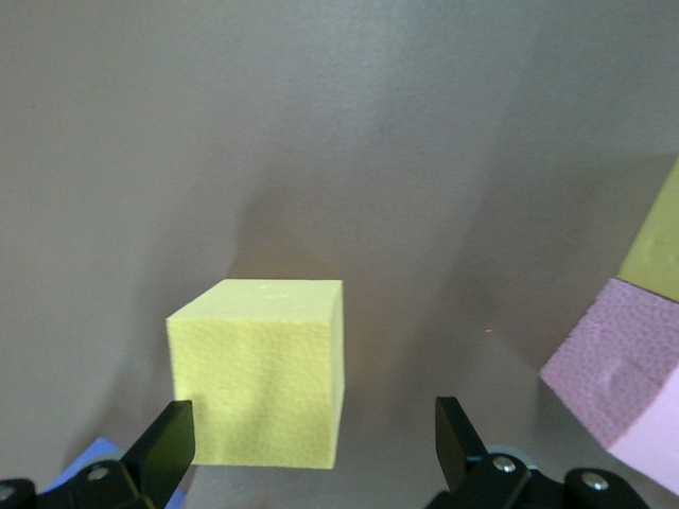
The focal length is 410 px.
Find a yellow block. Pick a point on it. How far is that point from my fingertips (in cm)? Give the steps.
Where the fingertips would meet: at (314, 405), depth ≈ 16.4 cm
Yellow block: at (258, 350), depth ≈ 14.5 cm
Forward = object depth - fingertip depth = 14.5 - 16.4 = -1.9 cm
Right of the fingertips ≈ -1.9 cm
Down from the fingertips ≈ -2.6 cm
Straight-line distance = sqrt(forward^2 + right^2 + down^2) = sqrt((-1.9)^2 + (-1.9)^2 + (-2.6)^2) = 3.7 cm
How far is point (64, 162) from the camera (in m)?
0.204
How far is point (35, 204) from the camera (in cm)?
20.9
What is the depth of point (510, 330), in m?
0.205
